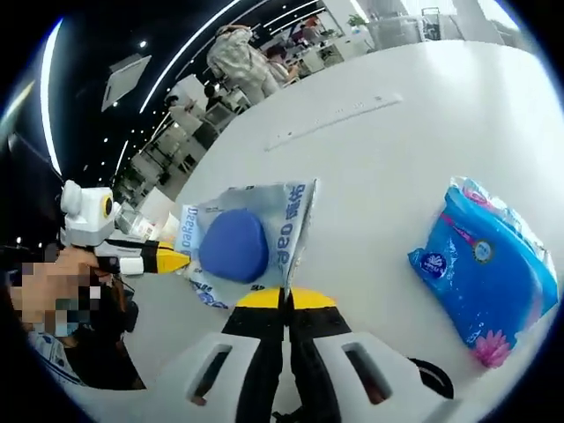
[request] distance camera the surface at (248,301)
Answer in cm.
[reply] Looks like 9 centimeters.
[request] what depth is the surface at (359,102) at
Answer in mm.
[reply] I'd say 304 millimeters.
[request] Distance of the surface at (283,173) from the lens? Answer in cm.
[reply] Roughly 30 centimeters.
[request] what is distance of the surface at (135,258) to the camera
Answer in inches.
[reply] It's roughly 6 inches from the lens.
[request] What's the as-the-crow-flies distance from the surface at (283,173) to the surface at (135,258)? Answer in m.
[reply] Estimated: 0.25 meters.
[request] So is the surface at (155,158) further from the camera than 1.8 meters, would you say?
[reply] yes
